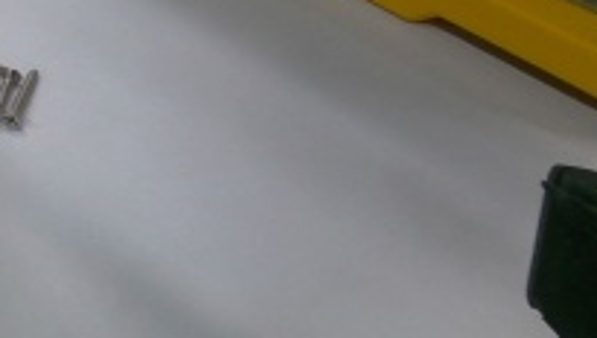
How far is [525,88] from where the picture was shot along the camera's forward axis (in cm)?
22.1

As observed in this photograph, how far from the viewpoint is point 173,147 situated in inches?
7.31

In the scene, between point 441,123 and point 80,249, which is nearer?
point 80,249

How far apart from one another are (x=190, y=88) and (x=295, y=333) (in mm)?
85

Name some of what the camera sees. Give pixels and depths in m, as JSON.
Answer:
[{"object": "screws", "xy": [4, 100], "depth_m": 0.184}]

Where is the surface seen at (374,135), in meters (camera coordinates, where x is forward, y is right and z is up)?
(0.200, 0.022, 0.010)

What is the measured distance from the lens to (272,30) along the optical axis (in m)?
0.222

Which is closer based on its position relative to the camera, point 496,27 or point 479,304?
point 479,304

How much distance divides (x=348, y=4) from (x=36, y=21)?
0.112 metres

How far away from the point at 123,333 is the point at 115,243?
25mm

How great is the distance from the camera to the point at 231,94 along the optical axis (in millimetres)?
201

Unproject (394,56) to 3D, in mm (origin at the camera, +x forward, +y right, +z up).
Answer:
(222, 31, 38)

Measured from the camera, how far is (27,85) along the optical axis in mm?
188

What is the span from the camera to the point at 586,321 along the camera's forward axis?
3.46 inches

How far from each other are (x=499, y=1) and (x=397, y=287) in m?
0.098

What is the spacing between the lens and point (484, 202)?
0.190 m

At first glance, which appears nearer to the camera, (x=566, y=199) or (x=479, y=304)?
(x=566, y=199)

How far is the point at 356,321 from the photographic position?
0.533 feet
